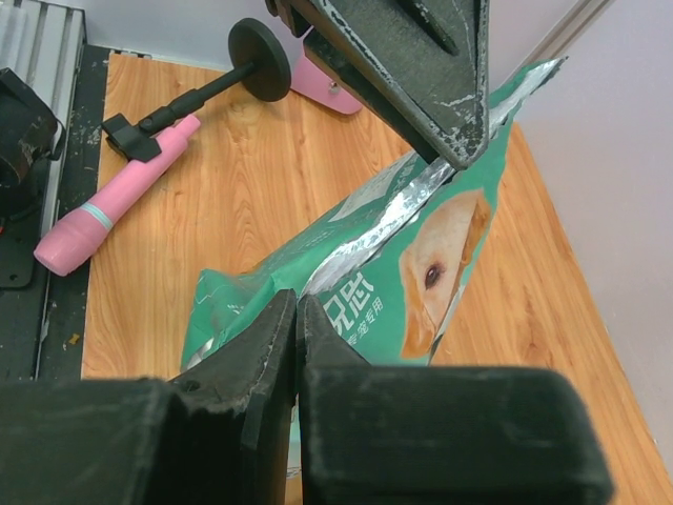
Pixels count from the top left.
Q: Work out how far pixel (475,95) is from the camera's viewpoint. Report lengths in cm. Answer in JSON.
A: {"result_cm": 15.2}
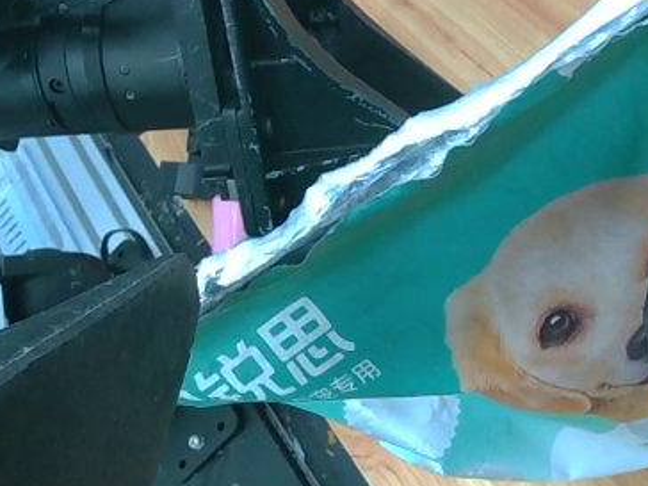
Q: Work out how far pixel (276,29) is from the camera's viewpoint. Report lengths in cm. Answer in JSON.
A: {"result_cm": 24.8}
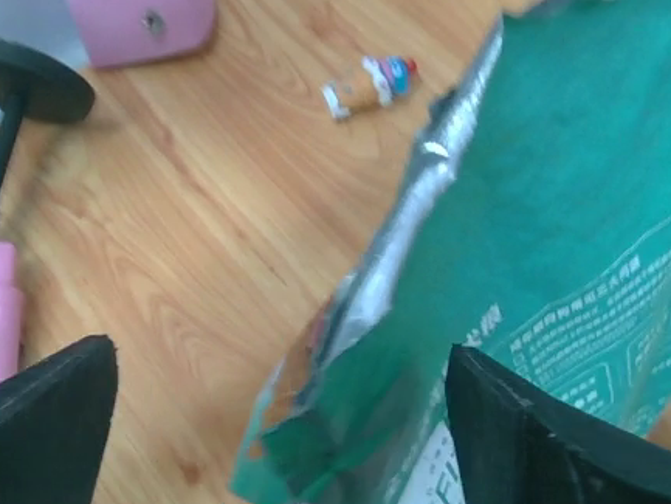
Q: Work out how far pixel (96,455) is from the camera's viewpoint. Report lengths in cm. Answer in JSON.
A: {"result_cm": 12.6}
